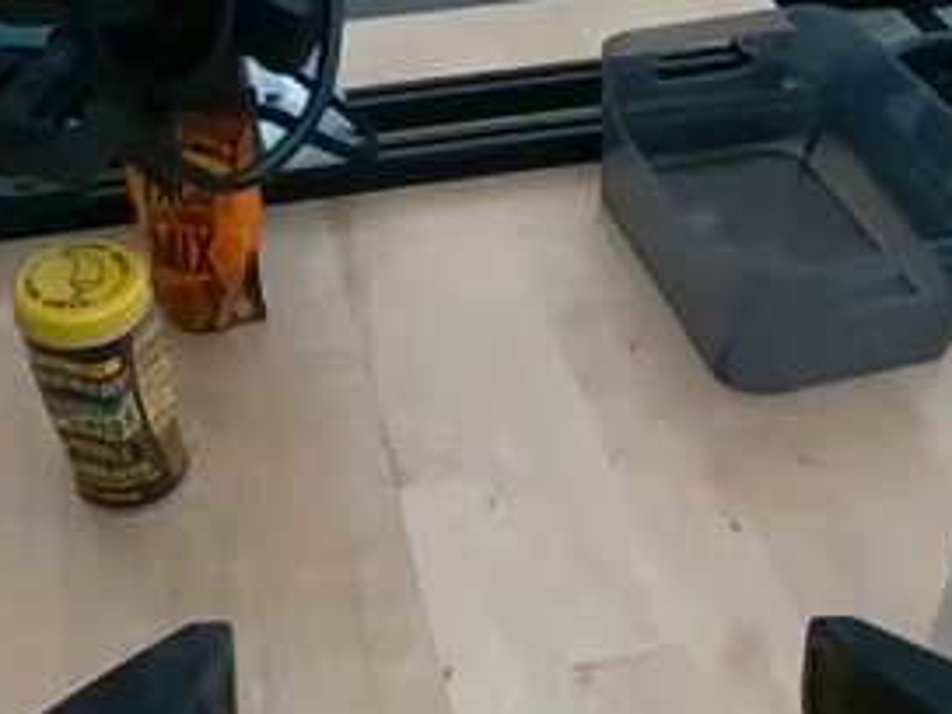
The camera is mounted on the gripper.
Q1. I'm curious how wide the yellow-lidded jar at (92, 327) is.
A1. approximately 4.8 cm

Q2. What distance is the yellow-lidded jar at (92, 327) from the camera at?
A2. approximately 40.0 cm

